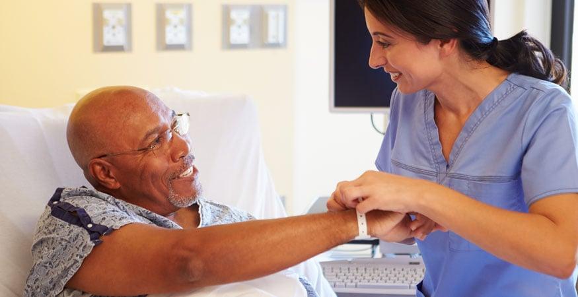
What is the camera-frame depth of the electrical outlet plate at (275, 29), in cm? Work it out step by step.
Opposite edges: (274, 5), (274, 47)
Real span across the line of sight ≈ 17.5 cm
Span in the image = 47 - 5 = 42 px
Focal length ≈ 740 px
Depth = focal length * real span / span in the image = 740 * 17.5 / 42 = 308.3 cm
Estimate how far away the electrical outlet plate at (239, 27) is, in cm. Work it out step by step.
Opposite edges: (240, 4), (240, 49)
Real span across the line of sight ≈ 18.2 cm
Span in the image = 49 - 4 = 45 px
Depth = focal length * real span / span in the image = 740 * 18.2 / 45 = 299.3 cm
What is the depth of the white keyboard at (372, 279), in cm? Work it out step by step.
Opposite edges: (324, 275), (423, 275)
Real span across the line of sight ≈ 28.9 cm
Span in the image = 423 - 324 = 99 px
Depth = focal length * real span / span in the image = 740 * 28.9 / 99 = 216.0 cm
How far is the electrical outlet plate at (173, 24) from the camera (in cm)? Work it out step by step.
Opposite edges: (173, 3), (173, 50)
Real span across the line of sight ≈ 19.0 cm
Span in the image = 50 - 3 = 47 px
Depth = focal length * real span / span in the image = 740 * 19.0 / 47 = 299.1 cm
